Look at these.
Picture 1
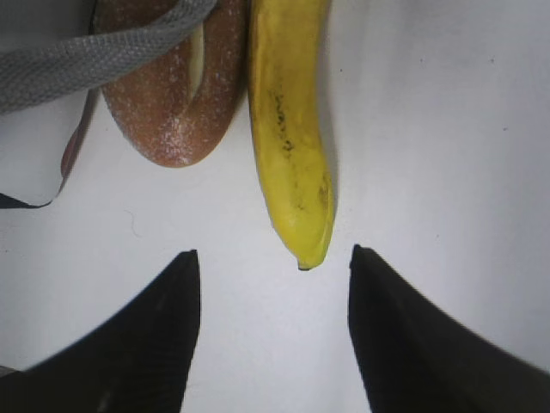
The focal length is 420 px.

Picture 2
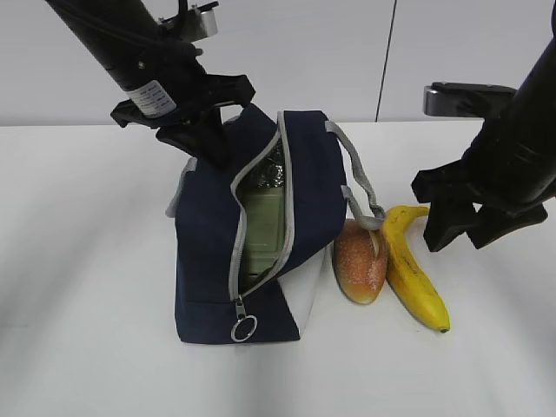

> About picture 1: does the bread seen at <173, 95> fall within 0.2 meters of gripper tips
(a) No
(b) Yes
b
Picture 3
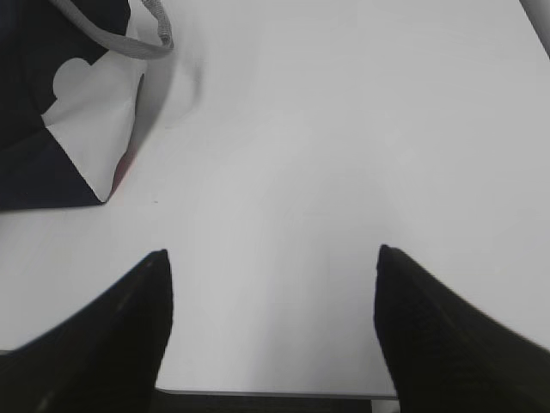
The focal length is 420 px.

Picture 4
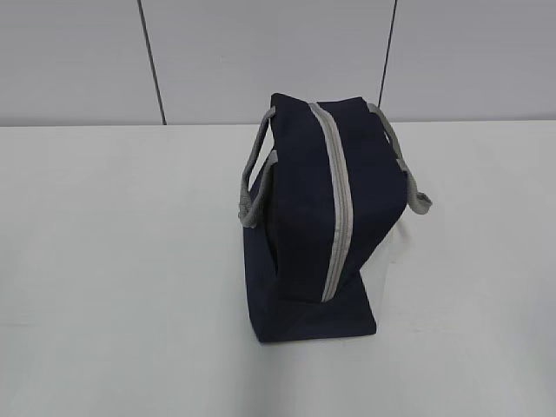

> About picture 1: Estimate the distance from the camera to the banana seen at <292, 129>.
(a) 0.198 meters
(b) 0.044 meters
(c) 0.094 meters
a
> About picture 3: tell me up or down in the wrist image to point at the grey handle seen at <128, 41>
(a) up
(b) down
a
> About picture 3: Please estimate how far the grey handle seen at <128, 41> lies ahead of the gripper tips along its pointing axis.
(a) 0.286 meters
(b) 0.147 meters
a
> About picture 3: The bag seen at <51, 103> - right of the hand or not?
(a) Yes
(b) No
b
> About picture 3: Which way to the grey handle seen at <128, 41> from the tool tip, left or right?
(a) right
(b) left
b
